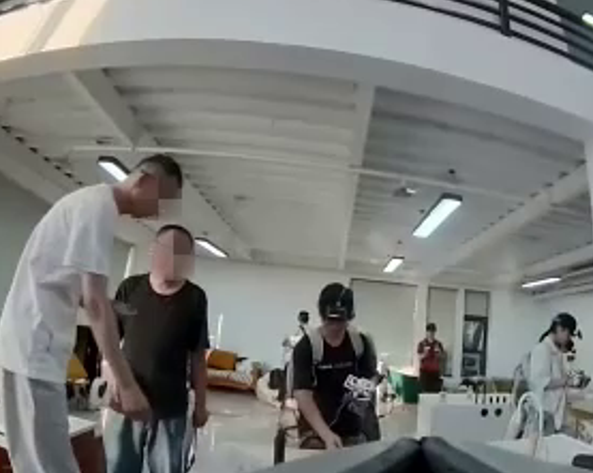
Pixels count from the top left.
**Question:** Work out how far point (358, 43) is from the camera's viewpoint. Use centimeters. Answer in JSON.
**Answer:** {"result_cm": 151.0}

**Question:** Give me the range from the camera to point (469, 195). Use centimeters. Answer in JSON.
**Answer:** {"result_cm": 307.2}

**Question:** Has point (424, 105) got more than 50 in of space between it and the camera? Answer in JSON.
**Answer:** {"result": true}

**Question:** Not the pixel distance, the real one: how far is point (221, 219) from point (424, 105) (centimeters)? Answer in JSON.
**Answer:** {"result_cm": 352.6}

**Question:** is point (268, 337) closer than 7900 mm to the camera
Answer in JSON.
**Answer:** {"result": true}

